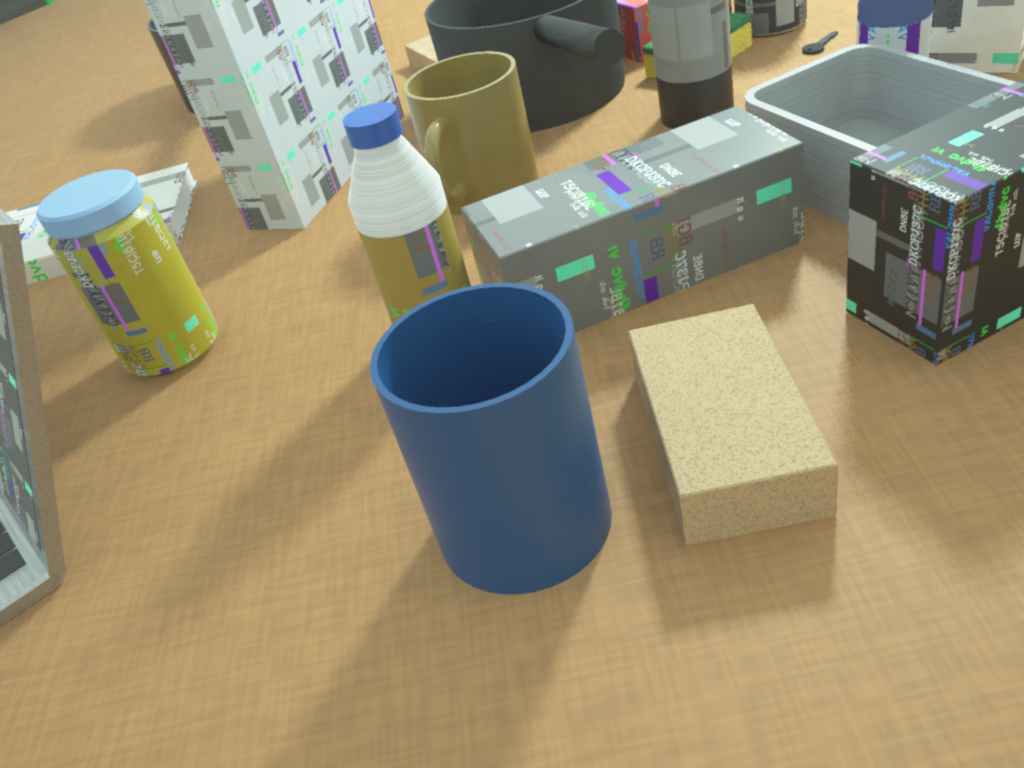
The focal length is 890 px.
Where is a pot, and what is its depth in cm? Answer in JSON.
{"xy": [541, 65], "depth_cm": 74.3}
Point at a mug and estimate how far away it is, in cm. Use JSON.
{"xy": [502, 453], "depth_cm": 34.6}
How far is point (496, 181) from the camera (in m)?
0.668
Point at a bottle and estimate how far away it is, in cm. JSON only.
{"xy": [400, 213], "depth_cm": 48.7}
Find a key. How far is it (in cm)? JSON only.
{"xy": [818, 45], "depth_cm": 78.6}
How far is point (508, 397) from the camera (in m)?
0.332
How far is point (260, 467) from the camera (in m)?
0.507
